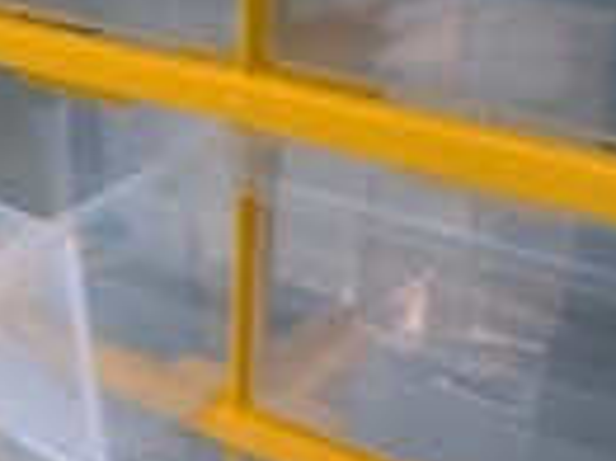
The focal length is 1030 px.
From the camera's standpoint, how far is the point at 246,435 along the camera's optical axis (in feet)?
0.935

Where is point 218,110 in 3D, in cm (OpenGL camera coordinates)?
(-2.2, 2.9, -25.5)

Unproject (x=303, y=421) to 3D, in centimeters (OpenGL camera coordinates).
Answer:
(-0.1, -5.3, -27.9)

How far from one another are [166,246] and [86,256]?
1.33 inches

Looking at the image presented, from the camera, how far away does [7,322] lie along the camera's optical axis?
8.39 inches

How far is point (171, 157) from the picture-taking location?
24.3 cm

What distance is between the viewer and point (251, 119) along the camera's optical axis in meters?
0.250

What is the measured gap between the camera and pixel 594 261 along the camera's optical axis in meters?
0.216

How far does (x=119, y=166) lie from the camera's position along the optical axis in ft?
0.952

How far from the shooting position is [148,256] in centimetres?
24.9

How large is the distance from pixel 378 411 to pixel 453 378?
0.084ft

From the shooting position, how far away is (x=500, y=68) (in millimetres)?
222

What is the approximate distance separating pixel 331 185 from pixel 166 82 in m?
0.051

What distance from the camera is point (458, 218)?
233mm

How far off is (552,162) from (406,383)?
73 mm

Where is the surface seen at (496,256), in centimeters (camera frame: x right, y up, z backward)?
(4.1, -0.6, -22.9)

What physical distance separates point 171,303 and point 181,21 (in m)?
0.071
